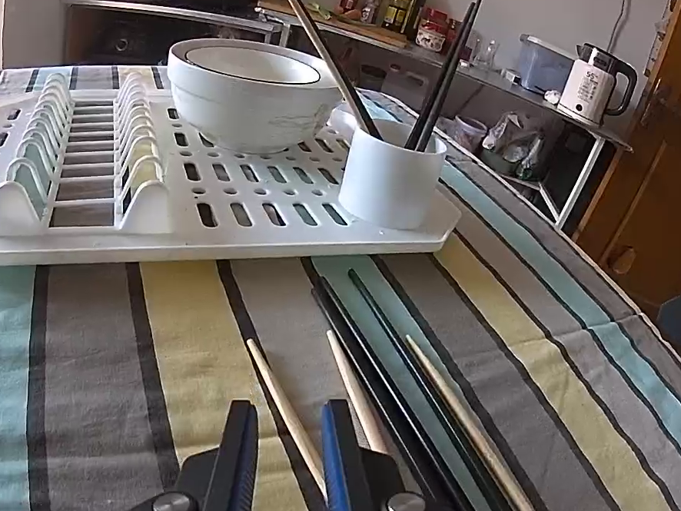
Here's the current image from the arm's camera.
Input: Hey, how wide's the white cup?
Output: 6.6 cm.
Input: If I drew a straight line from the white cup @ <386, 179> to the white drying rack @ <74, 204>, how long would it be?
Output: 20.7 cm.
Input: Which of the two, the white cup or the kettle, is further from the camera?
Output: The kettle.
